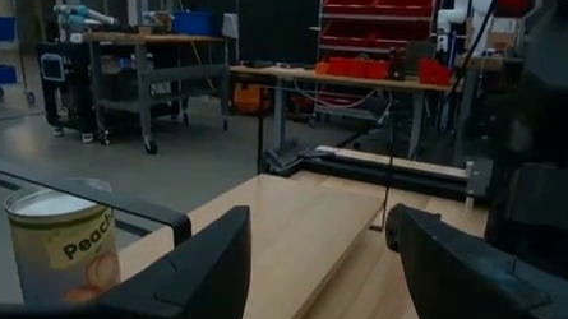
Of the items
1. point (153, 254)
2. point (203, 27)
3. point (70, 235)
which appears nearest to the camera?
point (70, 235)

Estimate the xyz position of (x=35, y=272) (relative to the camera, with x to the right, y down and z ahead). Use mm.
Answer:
(-163, 74, 273)

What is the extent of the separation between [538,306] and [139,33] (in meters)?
3.84

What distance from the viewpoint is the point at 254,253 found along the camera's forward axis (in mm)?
417

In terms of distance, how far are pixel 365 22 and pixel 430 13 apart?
53.5 cm

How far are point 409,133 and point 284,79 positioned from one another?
1076 mm

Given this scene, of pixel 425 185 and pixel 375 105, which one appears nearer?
pixel 425 185

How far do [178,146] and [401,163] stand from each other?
302.3 cm

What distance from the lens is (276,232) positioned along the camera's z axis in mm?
458

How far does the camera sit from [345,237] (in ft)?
1.49

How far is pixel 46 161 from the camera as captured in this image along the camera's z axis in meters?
3.11

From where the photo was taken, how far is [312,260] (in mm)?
406

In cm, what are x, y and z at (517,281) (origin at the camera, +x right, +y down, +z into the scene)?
(3.8, 2.0, 6.5)

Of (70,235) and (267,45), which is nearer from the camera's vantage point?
(70,235)

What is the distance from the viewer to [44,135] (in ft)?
12.24

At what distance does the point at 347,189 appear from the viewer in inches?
27.50

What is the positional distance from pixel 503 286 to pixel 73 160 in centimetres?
347.2

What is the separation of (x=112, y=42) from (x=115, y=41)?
0.05m

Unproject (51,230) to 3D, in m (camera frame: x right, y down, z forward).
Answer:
(-0.146, 0.045, 0.263)

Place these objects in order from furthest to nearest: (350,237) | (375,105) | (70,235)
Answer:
(375,105), (350,237), (70,235)

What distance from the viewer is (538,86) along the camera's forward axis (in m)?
0.22

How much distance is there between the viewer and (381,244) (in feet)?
1.73

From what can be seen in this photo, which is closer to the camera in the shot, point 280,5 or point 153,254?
point 153,254
